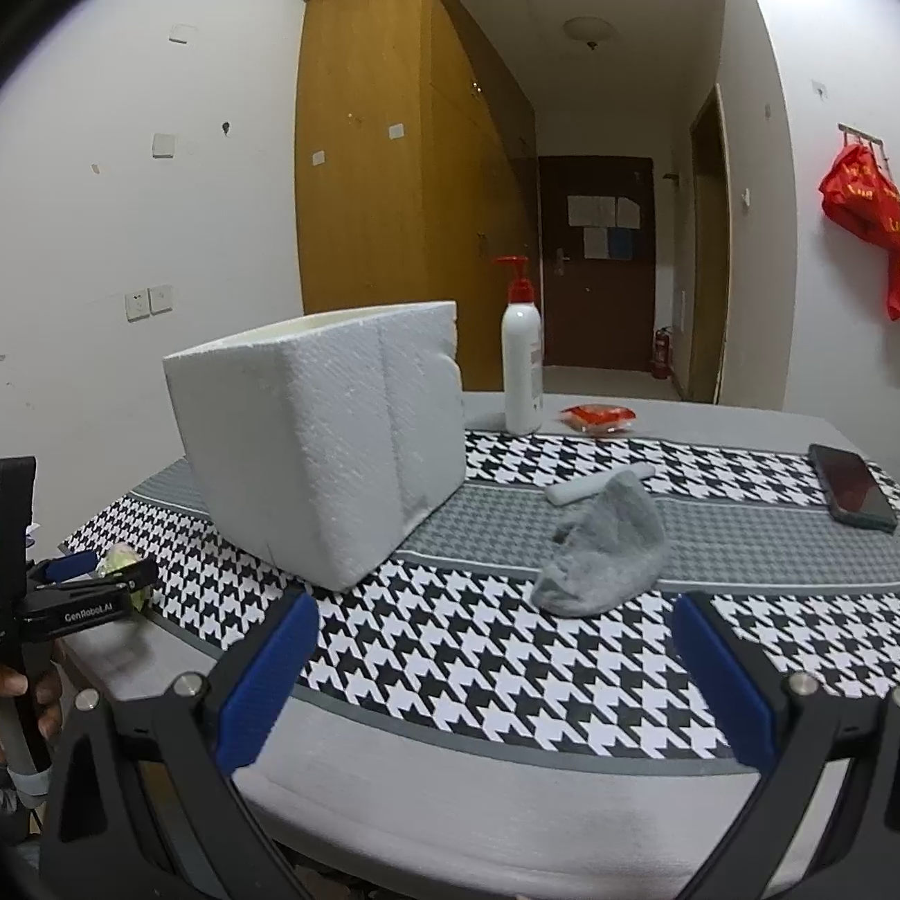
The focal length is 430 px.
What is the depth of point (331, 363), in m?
0.209
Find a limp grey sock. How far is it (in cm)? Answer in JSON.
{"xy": [602, 548], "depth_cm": 27.3}
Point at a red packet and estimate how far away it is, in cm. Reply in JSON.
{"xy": [597, 417], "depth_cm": 46.7}
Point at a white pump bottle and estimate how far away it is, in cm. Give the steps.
Pixel: (520, 354)
Edge pixels: (500, 346), (543, 343)
Apparent size = √((543 − 500)² + (346 − 343)²) = 43 px
Physical size ≈ 4.8 cm
Distance = focal length × physical size / apparent size = 430 × 4.8 / 43 = 48.0 cm
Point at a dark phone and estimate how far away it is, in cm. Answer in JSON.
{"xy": [853, 484], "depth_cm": 31.6}
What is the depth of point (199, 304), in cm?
107.1
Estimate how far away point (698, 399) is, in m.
2.699
